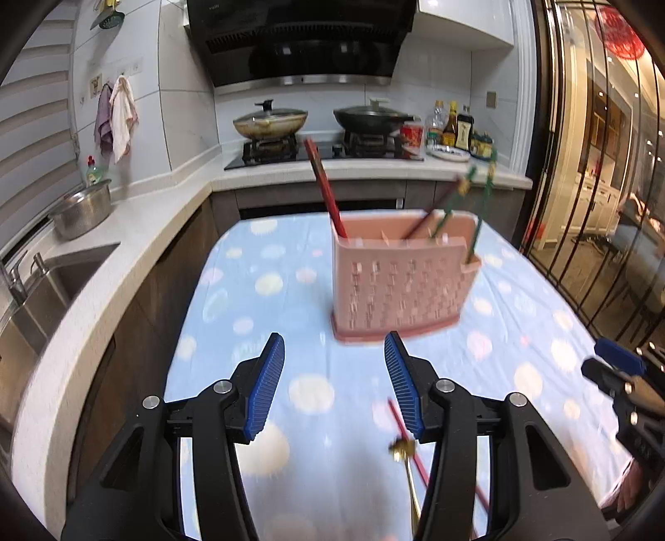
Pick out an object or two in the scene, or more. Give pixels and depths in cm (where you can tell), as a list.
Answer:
- pink slotted utensil holder (398, 283): 26.3 cm
- loose red chopstick (398, 420)
- steel colander (83, 212)
- light blue spotted cloth (266, 291): 39.2 cm
- sink (45, 283)
- gold-ended utensil (403, 447): 20.1 cm

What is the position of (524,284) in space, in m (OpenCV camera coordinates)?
(0.376, 0.027, 0.401)

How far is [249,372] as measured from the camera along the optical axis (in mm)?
84

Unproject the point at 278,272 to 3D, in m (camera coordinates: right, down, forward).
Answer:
(-0.093, 0.004, 0.428)

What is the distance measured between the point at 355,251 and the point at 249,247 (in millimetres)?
320

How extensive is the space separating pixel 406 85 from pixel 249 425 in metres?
1.512

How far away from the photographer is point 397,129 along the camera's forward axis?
37.21 inches

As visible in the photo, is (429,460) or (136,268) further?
(136,268)

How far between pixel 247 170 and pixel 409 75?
3.375ft

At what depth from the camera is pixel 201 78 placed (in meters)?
0.806

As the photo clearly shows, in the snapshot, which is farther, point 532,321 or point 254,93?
point 254,93

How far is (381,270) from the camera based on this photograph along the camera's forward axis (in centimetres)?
25.0

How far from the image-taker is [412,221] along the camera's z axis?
29.0 cm

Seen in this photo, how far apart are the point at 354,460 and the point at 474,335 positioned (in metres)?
0.233

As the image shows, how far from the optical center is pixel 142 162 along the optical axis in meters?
0.650

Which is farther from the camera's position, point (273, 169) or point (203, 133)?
point (203, 133)

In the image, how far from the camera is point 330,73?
970mm

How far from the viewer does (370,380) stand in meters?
0.272
